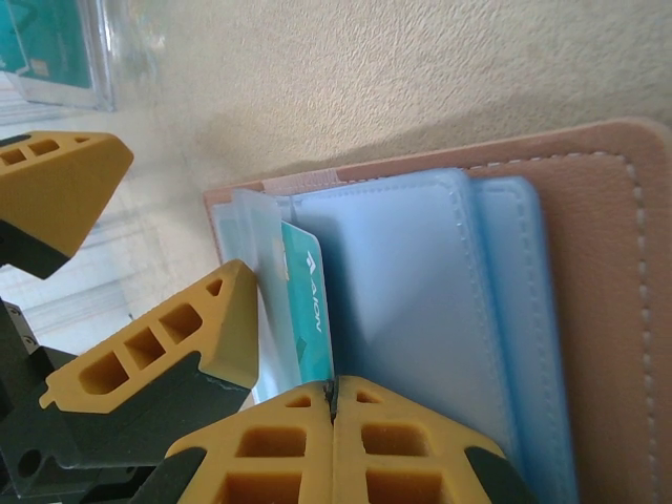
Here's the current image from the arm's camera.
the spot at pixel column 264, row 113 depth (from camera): 12 cm
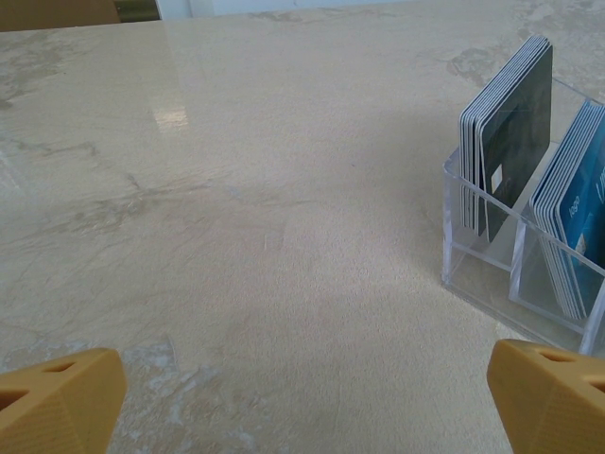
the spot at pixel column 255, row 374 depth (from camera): 16 cm
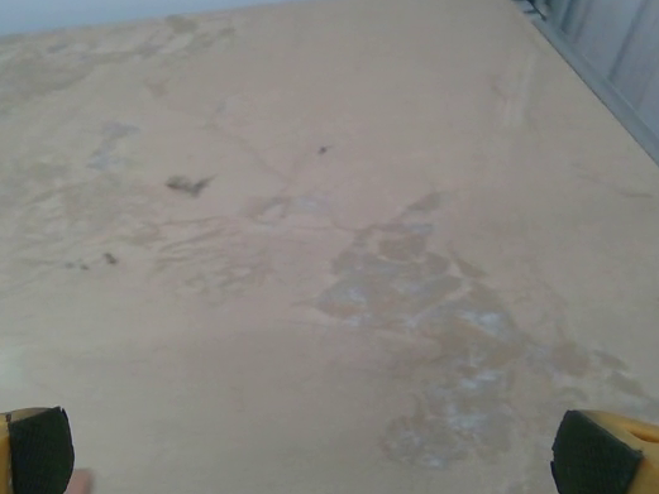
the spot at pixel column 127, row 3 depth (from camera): 55 cm
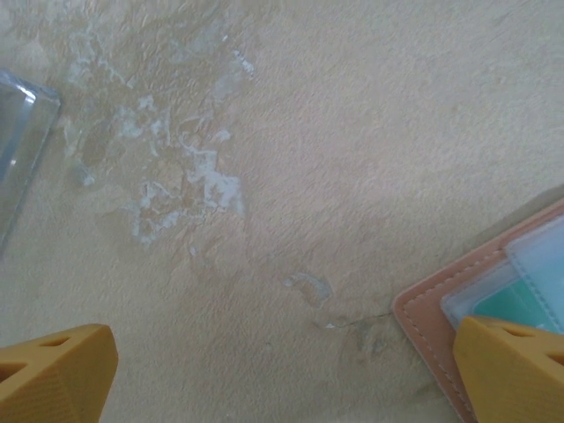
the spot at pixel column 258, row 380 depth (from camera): 11 cm
